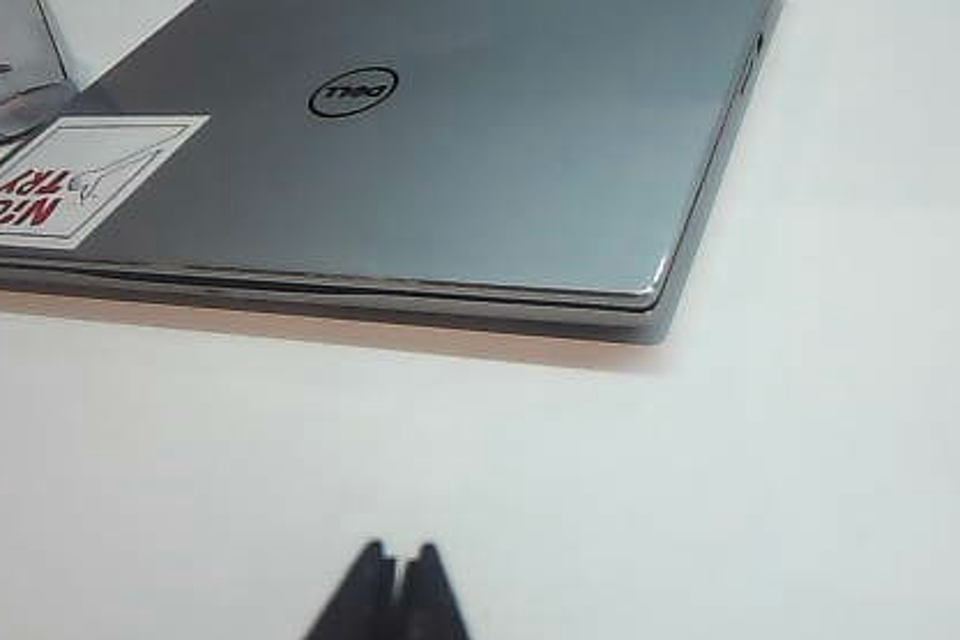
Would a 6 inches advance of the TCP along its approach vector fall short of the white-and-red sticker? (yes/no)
Yes.
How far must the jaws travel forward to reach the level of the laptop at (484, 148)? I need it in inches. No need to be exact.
10 inches.
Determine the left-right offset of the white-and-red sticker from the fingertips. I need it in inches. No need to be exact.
Left: 7 inches.
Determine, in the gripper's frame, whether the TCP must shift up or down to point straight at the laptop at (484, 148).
Down.
